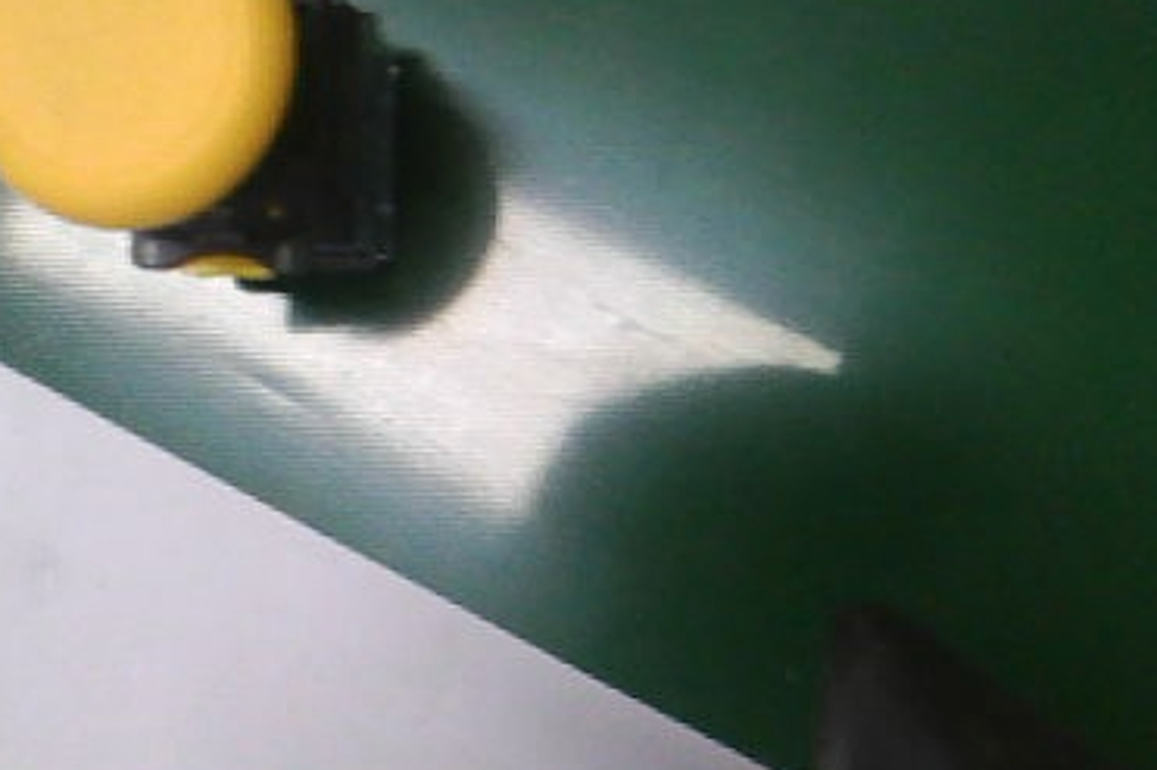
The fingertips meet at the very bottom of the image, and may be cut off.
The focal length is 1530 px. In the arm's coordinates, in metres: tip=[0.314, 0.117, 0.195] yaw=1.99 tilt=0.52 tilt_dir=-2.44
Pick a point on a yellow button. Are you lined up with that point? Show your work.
Yellow button: pixel (120, 20)
Spot straight below the gripper: (535, 651)
Error right in the image ≈ -0.032 m
Error up in the image ≈ 0.069 m
Image right, in the arm's axes = (cos(yaw), sin(yaw)) = (cos(1.99), sin(1.99)) = (-0.407, 0.913)
Image up, in the arm's axes = (-sin(yaw), cos(yaw)) = (-0.913, -0.407)
Move = error right · image right + error up · image up = -0.032 · (-0.407, 0.913) + 0.069 · (-0.913, -0.407) = (-0.050, -0.057) m
Goal = tip + move = (0.314, 0.117) + (-0.050, -0.057) = (0.264, 0.060) m
Distance to move = √((-0.050)² + (-0.057)²) = 0.076 m
Lined up (within 0.02 m)? 0.076 ≥ 0.02, so no
